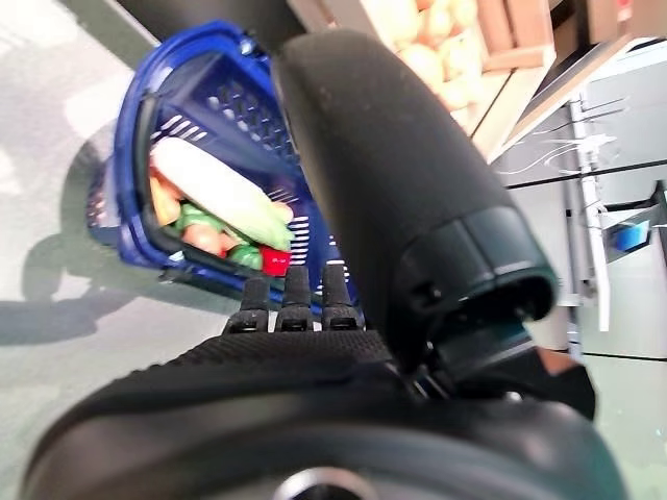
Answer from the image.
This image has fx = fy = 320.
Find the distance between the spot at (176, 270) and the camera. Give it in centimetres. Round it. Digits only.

30

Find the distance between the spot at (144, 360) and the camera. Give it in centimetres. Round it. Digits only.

58

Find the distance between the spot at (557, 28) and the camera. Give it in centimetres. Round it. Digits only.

62

